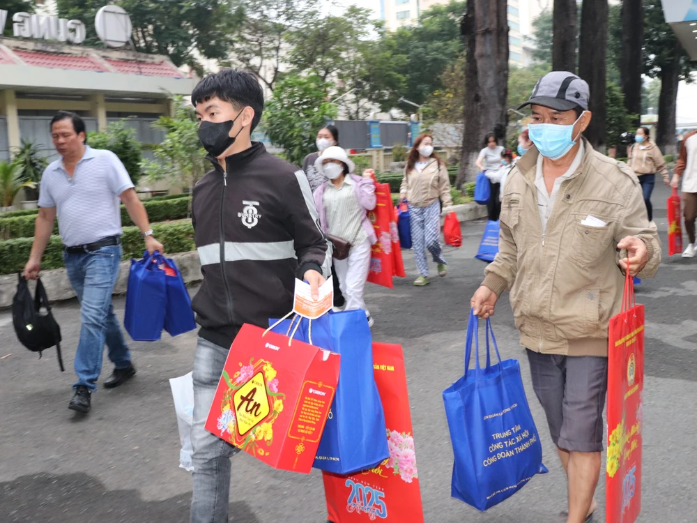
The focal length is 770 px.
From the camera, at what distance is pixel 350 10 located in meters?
40.2

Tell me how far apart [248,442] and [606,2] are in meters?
24.4

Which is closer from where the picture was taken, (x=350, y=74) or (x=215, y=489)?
(x=215, y=489)

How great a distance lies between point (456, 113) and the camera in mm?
36188

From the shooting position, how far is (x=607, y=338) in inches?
112

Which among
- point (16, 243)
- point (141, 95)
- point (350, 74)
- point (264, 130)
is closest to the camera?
point (16, 243)

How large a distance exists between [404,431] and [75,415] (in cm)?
300

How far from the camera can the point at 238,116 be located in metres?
2.86

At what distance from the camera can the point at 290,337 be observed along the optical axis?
8.36 ft

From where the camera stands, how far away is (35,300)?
5.26m

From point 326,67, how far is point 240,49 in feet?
15.7

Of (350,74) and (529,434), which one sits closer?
(529,434)

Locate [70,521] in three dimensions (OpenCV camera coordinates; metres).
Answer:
(-1.29, 1.20, 3.58)

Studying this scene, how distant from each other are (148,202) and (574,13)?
470 inches

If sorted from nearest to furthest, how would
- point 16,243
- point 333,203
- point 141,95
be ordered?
point 333,203
point 16,243
point 141,95

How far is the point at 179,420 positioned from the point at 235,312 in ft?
3.17

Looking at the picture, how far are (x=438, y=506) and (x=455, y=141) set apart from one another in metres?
31.8

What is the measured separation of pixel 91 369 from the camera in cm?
496

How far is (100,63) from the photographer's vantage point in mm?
25594

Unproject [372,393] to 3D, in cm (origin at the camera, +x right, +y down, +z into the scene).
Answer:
(8, 45, 260)

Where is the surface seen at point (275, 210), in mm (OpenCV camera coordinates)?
(-265, -187, 2816)

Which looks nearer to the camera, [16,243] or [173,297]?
[173,297]

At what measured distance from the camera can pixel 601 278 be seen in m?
2.84
